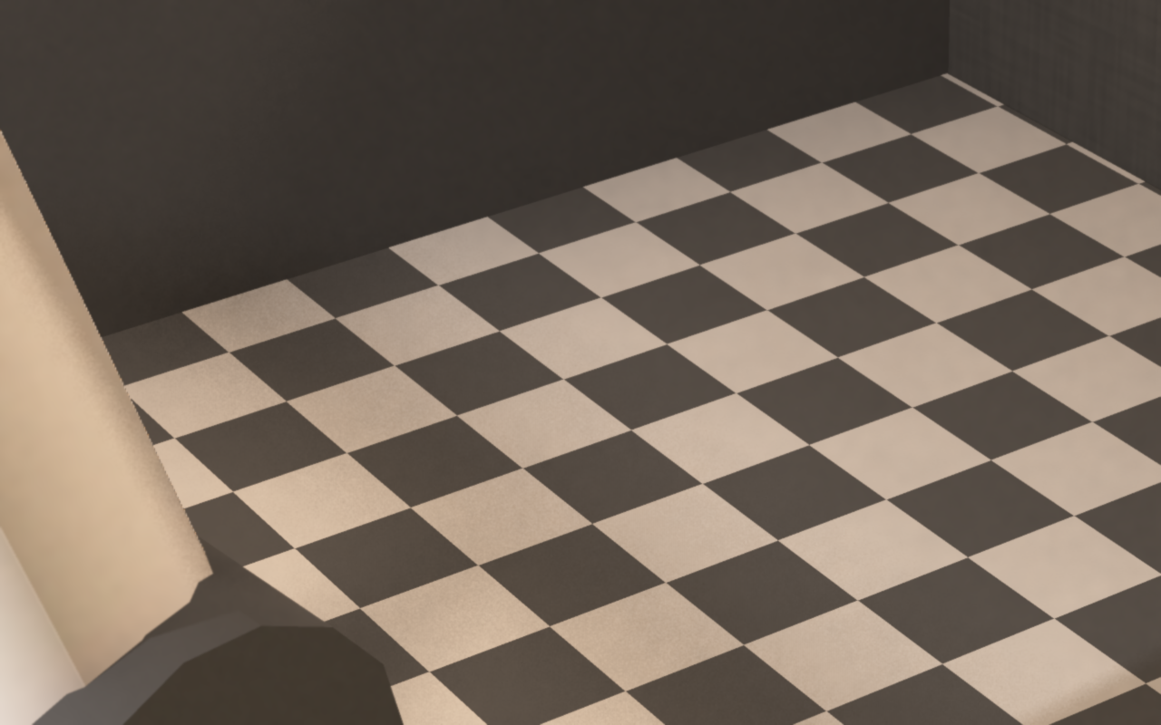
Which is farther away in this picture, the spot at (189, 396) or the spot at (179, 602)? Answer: the spot at (189, 396)
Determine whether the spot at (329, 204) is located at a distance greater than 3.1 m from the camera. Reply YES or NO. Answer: NO
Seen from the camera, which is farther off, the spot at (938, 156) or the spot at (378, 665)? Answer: the spot at (938, 156)
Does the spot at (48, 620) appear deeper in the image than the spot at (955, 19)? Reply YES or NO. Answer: NO
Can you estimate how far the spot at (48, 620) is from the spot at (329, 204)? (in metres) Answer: about 0.68 m
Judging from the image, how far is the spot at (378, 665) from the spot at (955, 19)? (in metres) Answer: about 0.83 m
